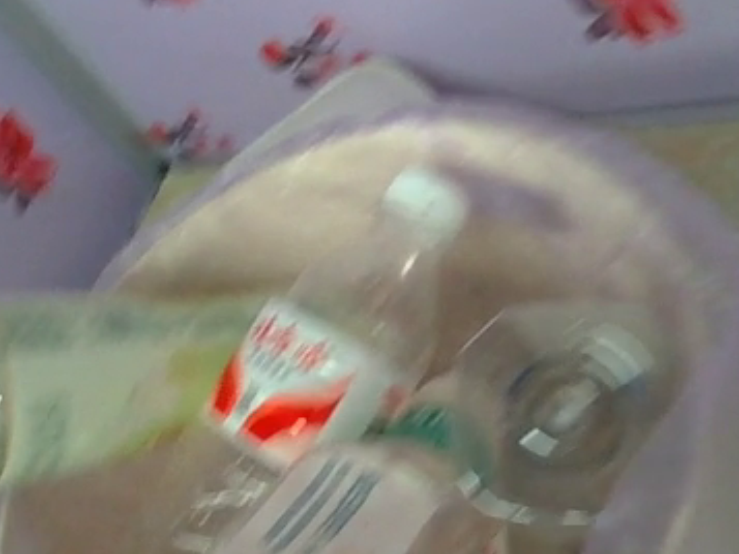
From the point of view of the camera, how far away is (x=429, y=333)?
11.82 inches

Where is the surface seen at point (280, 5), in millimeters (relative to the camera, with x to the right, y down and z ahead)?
(-82, -246, 754)

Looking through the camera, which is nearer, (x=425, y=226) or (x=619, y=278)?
(x=619, y=278)

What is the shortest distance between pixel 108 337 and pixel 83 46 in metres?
0.710

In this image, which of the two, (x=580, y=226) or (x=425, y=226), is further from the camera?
(x=425, y=226)

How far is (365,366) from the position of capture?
0.275 metres

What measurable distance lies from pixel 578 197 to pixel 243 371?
5.15 inches

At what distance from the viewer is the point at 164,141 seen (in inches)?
39.21

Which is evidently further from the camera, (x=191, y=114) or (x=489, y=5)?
(x=191, y=114)

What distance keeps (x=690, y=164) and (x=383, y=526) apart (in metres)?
0.507

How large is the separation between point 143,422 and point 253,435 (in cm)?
4.3

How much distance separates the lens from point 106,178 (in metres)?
0.975

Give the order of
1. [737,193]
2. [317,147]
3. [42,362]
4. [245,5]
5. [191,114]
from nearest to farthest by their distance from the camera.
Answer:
[42,362], [317,147], [737,193], [245,5], [191,114]

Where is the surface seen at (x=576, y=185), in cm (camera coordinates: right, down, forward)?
(7.0, -3.1, 28.0)

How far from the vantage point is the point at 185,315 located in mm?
310

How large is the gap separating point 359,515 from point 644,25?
54.6 centimetres

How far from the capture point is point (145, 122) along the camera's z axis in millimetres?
976

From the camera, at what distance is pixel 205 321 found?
31.1 centimetres

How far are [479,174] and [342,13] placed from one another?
47.0 cm

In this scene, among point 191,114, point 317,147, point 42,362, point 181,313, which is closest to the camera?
point 42,362

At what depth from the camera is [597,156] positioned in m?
0.272

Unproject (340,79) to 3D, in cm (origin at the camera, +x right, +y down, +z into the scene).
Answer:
(-2.7, -17.6, 74.4)

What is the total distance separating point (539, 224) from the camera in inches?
12.19
